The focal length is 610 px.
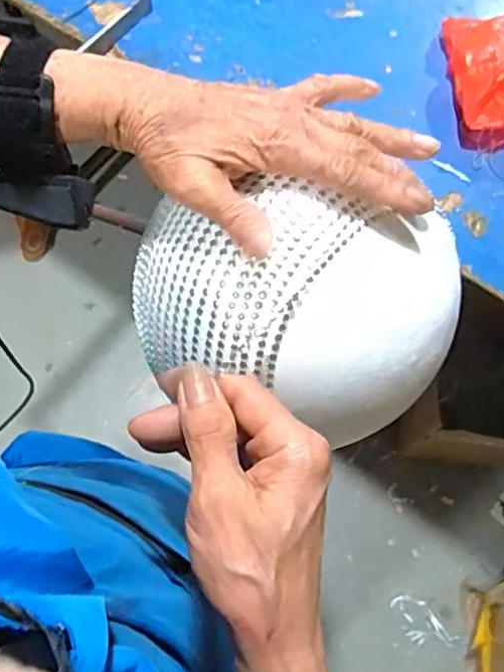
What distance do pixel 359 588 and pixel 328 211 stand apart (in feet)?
3.626

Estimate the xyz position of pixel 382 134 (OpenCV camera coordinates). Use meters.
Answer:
(0.066, -0.103, 0.314)

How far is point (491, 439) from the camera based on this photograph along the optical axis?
112.4 cm

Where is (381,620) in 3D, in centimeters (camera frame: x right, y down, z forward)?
(25.2, 55.7, 122.2)

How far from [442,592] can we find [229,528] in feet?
3.853

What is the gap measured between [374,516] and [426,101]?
0.837m

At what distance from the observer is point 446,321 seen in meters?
0.336

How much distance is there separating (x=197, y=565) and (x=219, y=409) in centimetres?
6.1

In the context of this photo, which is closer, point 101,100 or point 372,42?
point 101,100

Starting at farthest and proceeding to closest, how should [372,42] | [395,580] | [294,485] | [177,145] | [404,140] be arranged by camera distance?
[395,580] → [372,42] → [404,140] → [177,145] → [294,485]

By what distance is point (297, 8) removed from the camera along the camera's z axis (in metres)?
0.850

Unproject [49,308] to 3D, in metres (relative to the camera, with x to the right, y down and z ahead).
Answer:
(-0.486, -0.066, 1.441)

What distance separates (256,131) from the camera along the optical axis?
286 mm

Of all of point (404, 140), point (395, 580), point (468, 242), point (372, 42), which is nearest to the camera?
point (404, 140)

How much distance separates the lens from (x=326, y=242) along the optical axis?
0.294 meters

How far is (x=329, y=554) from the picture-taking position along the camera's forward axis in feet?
4.112

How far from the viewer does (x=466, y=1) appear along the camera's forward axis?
862mm

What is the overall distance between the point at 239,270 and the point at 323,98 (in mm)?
115

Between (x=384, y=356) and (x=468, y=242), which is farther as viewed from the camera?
(x=468, y=242)

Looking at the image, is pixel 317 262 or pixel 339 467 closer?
pixel 317 262

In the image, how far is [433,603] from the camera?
1236mm

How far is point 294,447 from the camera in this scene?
0.788 feet

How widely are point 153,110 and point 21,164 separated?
0.083m
